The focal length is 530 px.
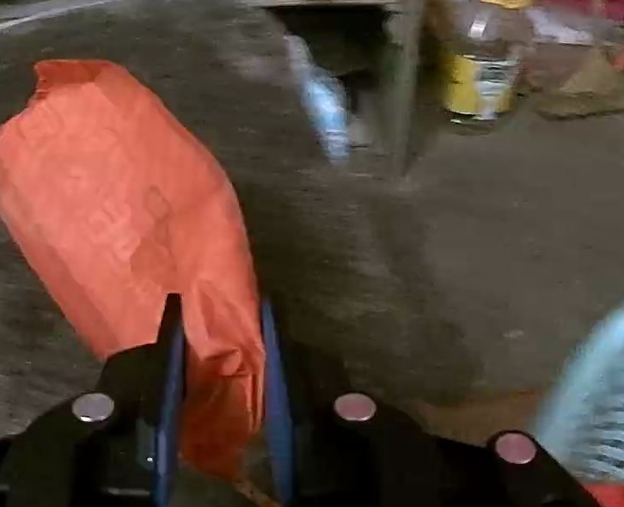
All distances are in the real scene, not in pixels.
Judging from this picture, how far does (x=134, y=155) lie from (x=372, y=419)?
0.11m

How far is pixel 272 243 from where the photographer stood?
23.7cm

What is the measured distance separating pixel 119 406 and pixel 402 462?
45 mm

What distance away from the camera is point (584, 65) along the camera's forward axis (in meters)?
1.14

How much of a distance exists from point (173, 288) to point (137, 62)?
0.821 feet

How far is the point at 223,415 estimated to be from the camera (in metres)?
0.11

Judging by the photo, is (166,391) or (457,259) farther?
(457,259)

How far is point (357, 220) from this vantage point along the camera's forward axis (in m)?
0.26

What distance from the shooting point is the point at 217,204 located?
14.0 centimetres

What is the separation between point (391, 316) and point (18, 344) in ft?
0.52

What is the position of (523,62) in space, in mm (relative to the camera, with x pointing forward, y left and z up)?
(1047, -480, 395)

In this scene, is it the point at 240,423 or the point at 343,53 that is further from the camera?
the point at 343,53

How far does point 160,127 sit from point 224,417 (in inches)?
3.62

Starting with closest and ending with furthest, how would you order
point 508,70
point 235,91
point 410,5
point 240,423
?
point 240,423 < point 235,91 < point 410,5 < point 508,70

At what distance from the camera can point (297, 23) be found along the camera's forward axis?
938 millimetres

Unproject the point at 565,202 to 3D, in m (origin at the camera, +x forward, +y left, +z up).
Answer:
(0.975, -0.511, 0.083)

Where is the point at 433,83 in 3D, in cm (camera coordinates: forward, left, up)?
(112.0, -28.1, 36.7)

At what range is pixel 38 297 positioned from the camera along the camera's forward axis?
0.22 metres

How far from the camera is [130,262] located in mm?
142

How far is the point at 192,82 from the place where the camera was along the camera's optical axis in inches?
12.23

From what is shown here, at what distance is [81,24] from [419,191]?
28.93 inches

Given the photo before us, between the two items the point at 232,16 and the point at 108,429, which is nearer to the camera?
the point at 108,429

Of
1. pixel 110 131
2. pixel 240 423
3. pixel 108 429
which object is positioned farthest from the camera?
pixel 110 131
